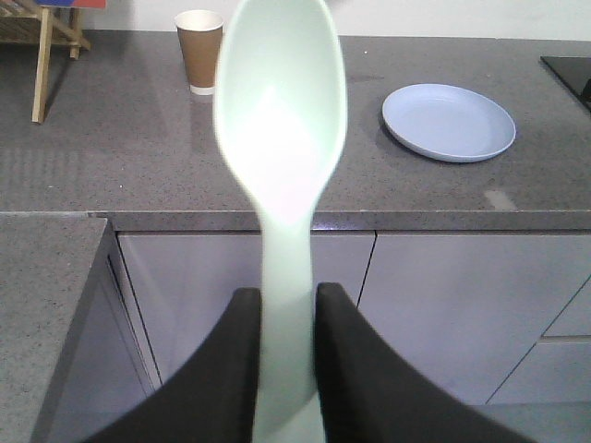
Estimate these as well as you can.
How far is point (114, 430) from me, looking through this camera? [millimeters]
61
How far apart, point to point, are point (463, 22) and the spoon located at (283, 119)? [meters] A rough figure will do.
1.09
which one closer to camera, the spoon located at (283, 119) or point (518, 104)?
spoon located at (283, 119)
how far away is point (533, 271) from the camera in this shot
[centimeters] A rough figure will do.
79
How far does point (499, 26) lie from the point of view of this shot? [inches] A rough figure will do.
43
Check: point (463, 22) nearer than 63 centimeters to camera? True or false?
False.
